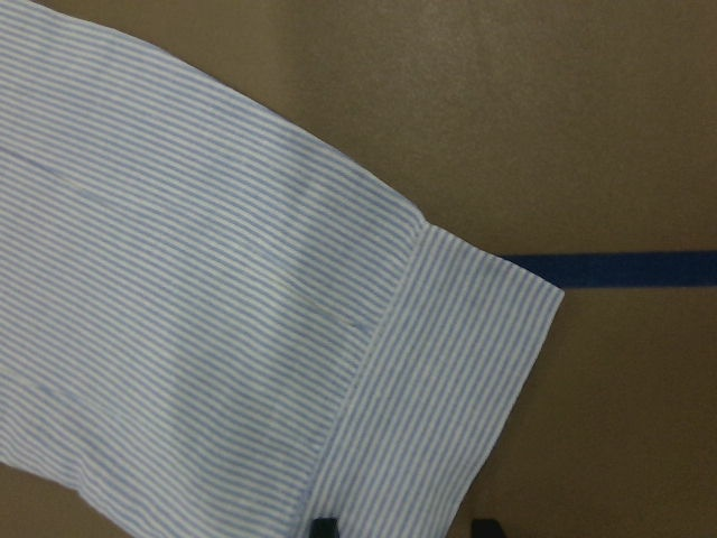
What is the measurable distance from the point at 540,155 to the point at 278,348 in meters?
0.096

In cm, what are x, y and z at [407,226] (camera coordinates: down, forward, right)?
(-1.2, 15.5, 1.4)

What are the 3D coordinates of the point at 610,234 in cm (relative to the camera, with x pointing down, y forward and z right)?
(-0.9, 14.7, 7.1)

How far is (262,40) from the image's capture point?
0.539ft

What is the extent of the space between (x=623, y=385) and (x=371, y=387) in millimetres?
71

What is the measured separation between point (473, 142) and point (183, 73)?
0.095m

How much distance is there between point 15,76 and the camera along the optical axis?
0.582 feet

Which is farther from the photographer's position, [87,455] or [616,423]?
[87,455]

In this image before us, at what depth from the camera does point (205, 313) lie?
0.163m

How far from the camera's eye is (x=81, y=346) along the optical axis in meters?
0.170

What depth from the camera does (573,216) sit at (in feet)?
0.488

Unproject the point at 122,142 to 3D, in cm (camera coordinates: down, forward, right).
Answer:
(-4.1, 17.0, -7.8)

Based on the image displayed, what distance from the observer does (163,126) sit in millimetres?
168

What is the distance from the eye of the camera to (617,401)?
145mm

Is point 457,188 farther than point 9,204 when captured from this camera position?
No

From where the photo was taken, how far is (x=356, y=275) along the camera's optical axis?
0.514ft

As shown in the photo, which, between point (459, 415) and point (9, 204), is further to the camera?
point (9, 204)

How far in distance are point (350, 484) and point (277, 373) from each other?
3.9 centimetres

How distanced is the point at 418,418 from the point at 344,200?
0.224ft

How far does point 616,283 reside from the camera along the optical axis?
14.6cm

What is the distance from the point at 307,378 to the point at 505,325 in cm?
6.1
